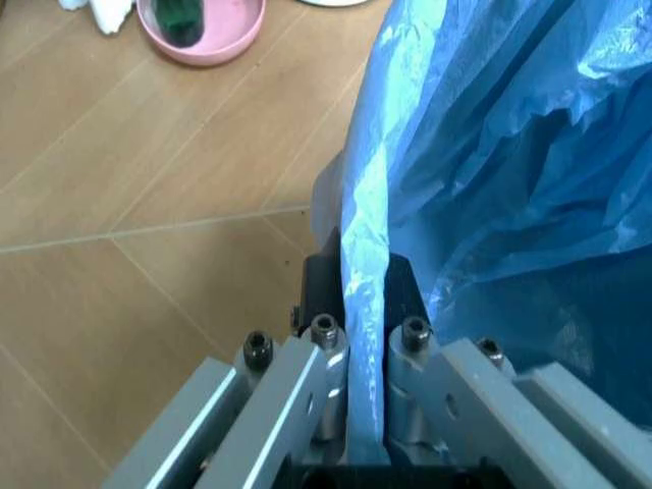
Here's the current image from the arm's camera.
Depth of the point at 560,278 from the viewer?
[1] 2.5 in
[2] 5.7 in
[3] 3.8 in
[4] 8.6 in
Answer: 4
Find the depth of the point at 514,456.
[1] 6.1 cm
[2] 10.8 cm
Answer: 1
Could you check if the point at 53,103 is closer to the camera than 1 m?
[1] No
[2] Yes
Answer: 2
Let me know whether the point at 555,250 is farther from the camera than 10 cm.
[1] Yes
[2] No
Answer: 1
